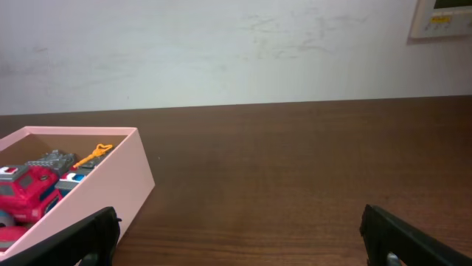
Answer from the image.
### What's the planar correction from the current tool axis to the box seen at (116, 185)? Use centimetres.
13.9 left, 10.4 down

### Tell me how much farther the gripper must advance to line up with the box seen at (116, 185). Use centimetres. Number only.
15.7

